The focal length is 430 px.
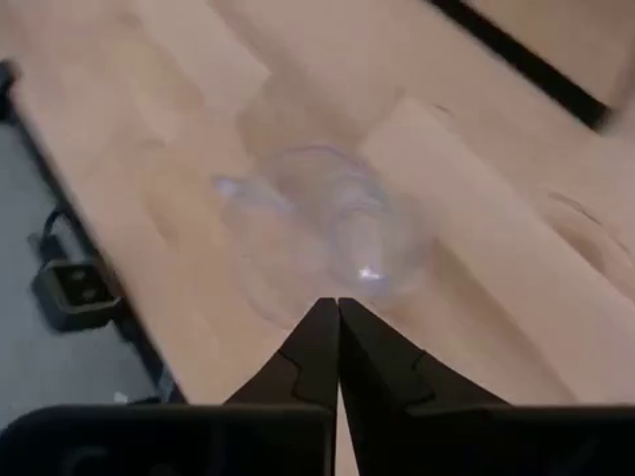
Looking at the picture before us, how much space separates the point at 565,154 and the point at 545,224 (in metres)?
0.033

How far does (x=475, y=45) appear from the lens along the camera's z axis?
22.0cm

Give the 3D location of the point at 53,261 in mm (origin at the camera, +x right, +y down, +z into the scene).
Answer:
(-186, 16, 295)

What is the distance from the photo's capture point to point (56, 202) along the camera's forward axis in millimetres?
361

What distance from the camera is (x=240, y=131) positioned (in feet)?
0.915

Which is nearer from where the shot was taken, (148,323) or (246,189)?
(246,189)

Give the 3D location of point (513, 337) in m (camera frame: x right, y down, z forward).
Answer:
(0.093, 0.047, 0.206)

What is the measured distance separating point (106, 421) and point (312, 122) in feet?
0.780

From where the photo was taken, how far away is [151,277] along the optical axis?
1.007 feet

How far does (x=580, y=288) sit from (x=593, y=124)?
74 mm

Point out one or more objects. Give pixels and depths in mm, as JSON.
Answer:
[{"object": "cup", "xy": [324, 238], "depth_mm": 250}]

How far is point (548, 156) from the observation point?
0.668ft

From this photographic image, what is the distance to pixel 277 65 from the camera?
0.269 meters

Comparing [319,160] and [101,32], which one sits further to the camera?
[101,32]

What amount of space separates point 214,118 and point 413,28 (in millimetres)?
136

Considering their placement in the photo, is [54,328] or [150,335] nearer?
[54,328]

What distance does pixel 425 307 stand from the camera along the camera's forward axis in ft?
0.736

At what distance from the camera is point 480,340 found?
212 mm
